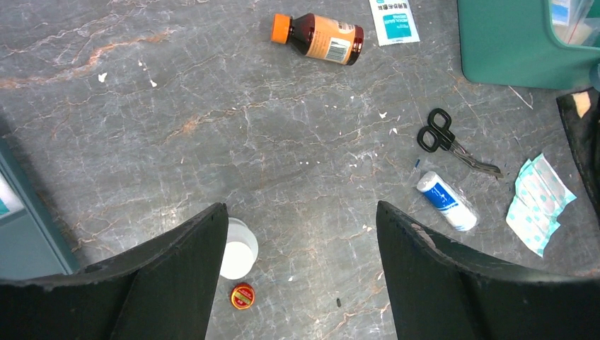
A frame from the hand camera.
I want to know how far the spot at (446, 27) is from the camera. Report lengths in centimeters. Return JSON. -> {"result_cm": 42.5}
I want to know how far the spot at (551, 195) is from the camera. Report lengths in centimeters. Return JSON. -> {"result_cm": 44.9}
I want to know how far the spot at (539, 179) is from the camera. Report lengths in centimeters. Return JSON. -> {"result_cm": 44.6}
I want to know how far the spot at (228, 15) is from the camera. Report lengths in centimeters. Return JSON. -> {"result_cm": 34.5}
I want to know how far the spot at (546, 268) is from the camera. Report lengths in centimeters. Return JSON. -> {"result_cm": 44.3}
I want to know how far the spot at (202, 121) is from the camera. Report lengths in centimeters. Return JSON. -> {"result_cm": 32.9}
